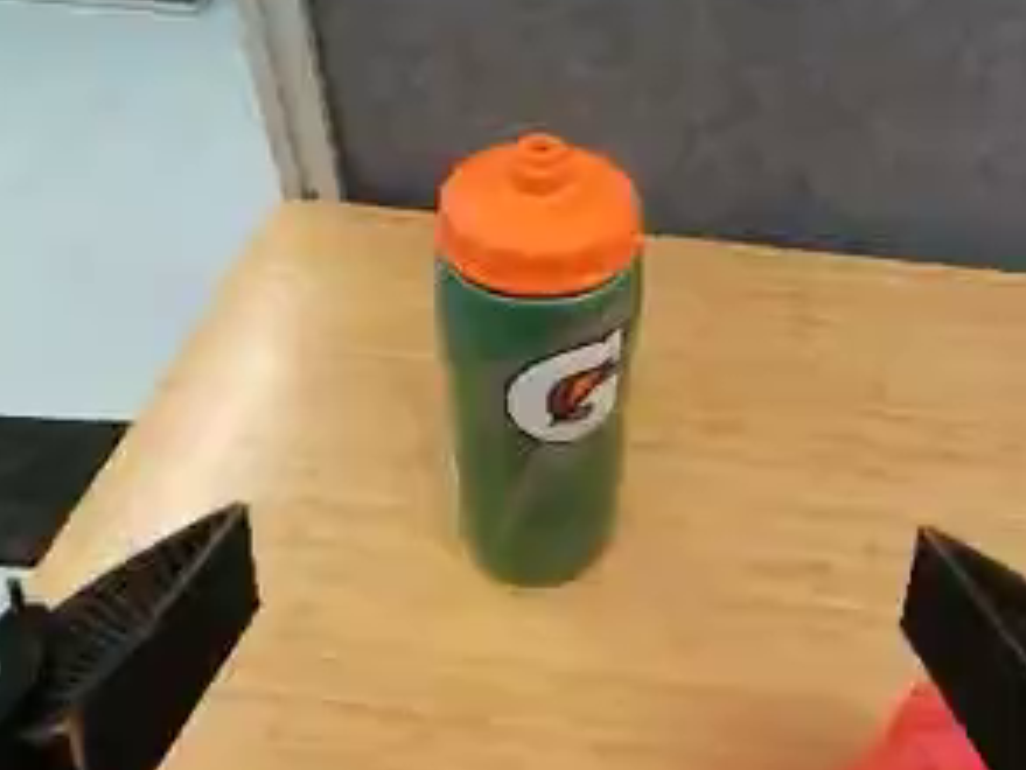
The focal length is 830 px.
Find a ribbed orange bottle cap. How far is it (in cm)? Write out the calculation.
Location: (534, 215)
Edges: (439, 215), (639, 215)
Span in the image = 639 − 439 = 200 px
Physical span ≈ 6.5 cm
Distance = focal length × physical span / span in the image = 830 × 6.5 / 200 = 27.0 cm
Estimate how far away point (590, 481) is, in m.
0.352
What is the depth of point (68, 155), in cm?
193.6
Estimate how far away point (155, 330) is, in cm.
153.6
